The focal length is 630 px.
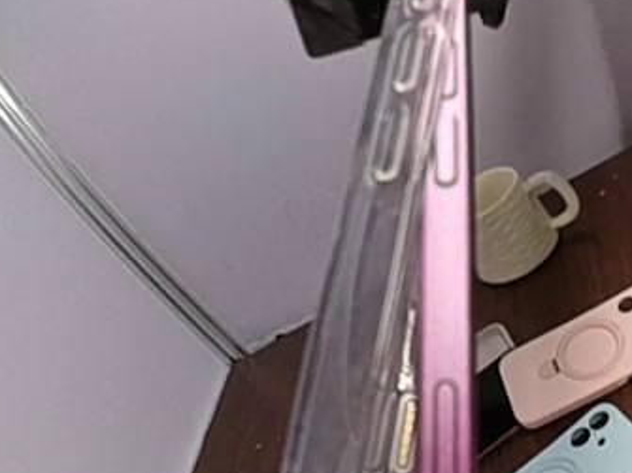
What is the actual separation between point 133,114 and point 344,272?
0.841 meters

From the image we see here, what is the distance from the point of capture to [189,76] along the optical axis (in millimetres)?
814

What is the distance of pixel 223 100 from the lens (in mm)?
822

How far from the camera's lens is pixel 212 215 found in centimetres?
91.6

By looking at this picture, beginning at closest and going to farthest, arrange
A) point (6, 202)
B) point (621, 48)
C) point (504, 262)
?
point (504, 262) < point (621, 48) < point (6, 202)

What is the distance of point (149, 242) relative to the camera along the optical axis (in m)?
0.966

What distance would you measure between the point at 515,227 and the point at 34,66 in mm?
705

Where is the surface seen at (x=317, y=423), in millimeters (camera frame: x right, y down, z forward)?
(0, 22, 74)

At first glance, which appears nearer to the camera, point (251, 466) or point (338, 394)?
point (338, 394)

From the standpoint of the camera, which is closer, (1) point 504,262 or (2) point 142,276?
(1) point 504,262

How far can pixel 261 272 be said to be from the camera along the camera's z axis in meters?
0.948

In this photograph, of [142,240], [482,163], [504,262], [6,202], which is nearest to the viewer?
[504,262]

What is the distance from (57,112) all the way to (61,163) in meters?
0.077

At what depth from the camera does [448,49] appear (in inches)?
3.50

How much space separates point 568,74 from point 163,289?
658 millimetres

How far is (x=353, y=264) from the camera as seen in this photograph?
80mm

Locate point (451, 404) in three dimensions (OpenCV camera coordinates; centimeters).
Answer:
(1.6, 2.0, 7.1)

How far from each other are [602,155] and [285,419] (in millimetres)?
504

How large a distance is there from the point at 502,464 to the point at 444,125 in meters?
0.425

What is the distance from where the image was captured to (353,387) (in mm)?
75

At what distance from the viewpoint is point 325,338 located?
0.078 metres

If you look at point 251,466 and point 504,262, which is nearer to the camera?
point 504,262

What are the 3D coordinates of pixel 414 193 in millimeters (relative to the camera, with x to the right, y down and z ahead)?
(13, -6, 82)
